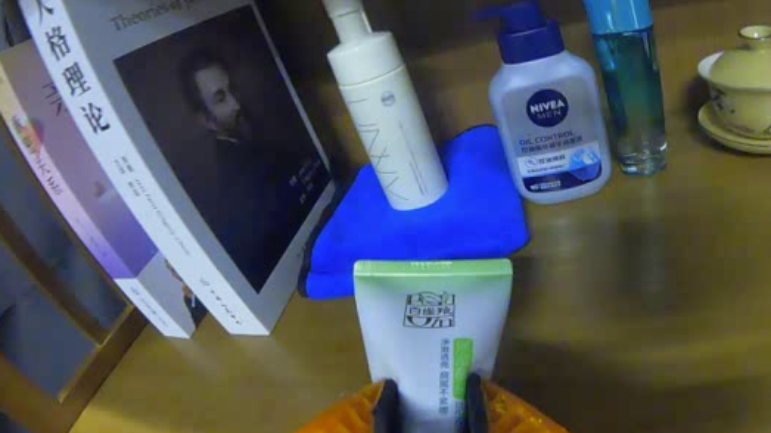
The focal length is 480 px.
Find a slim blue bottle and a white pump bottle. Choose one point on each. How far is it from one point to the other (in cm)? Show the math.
Slim blue bottle: at (627, 72), depth: about 25.3 cm
White pump bottle: at (384, 96), depth: about 27.6 cm
Difference in the image plane: about 14.0 cm
Depth difference = 27.6 - 25.3 = 2.3 cm
Total distance = sqrt(difference in the image plane^2 + depth difference^2) = sqrt(14.0^2 + 2.3^2) = 14.2 cm
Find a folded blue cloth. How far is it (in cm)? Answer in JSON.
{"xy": [414, 227], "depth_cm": 27.3}
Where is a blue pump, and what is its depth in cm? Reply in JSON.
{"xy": [547, 117], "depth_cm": 25.7}
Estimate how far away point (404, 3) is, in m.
0.34
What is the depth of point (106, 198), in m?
0.23
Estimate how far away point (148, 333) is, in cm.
29.0
